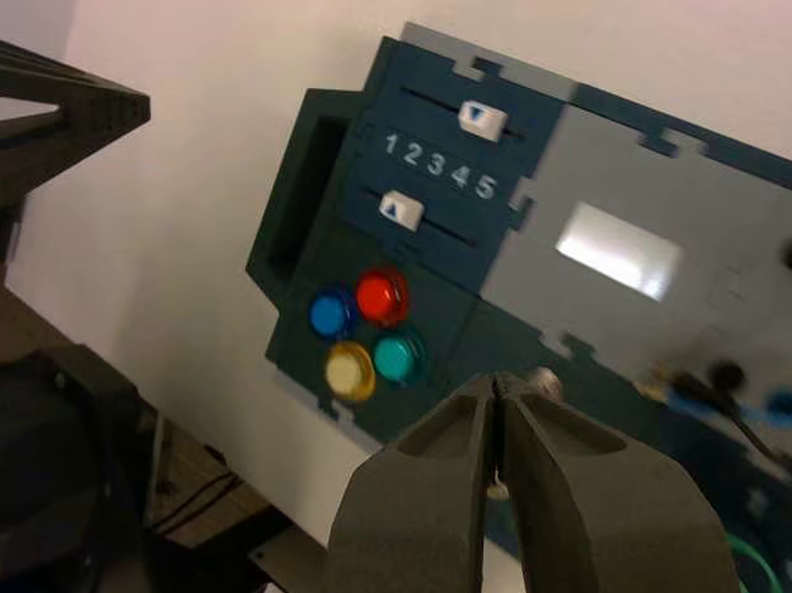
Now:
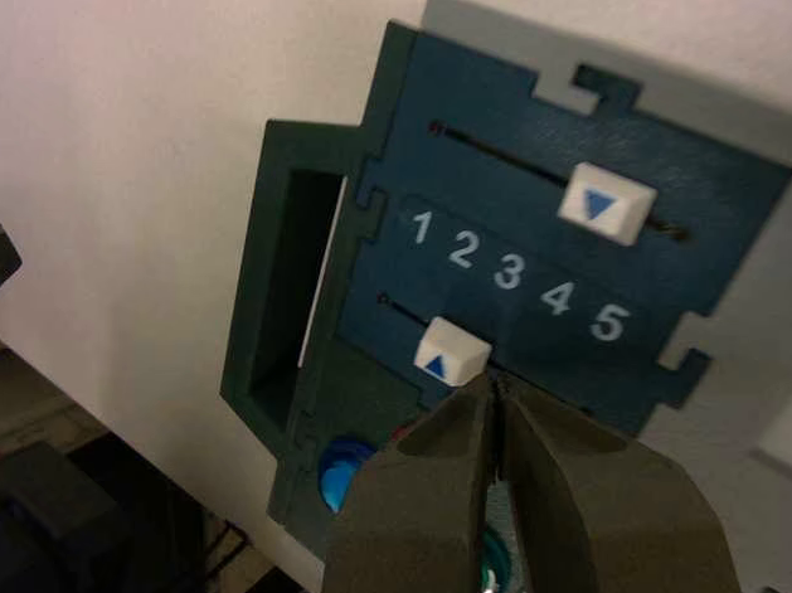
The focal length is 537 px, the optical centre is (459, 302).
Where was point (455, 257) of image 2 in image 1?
[407, 158]
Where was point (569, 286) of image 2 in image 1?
[465, 168]
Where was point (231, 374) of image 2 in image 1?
[255, 250]
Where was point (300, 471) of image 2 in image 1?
[295, 315]
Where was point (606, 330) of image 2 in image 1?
[483, 191]
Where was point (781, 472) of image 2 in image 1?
[567, 260]
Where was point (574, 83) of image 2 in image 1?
[472, 66]
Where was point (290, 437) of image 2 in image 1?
[291, 291]
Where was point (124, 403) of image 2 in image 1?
[132, 347]
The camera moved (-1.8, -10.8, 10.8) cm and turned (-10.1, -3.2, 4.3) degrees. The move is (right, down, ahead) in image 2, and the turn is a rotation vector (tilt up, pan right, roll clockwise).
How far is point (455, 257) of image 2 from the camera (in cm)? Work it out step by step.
Same point in image 1: (407, 158)
Lens distortion: small
Corrected for the turn = (407, 158) rotated by (10.1, 3.2, -4.3) degrees = (420, 55)
Shift in y = 55 - 257 = -202 px
Pixels from centre = 55 - 302 = -247 px
Depth = (focal length * move down - pixels from centre * move ahead) / shift = (537 * (-10.8) - (-247) * 10.8) / (-202) = (-5799.6 - (-2667.6)) / (-202) = -3132 / (-202) = 15.5 cm
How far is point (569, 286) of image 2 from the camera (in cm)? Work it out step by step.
Same point in image 1: (465, 168)
Lens distortion: small
Corrected for the turn = (465, 168) rotated by (10.1, 3.2, -4.3) degrees = (482, 60)
Shift in y = 60 - 286 = -226 px
Pixels from centre = 60 - 302 = -242 px
Depth = (focal length * move down - pixels from centre * move ahead) / shift = (537 * (-10.8) - (-242) * 10.8) / (-226) = (-5799.6 - (-2613.6)) / (-226) = -3186 / (-226) = 14.1 cm
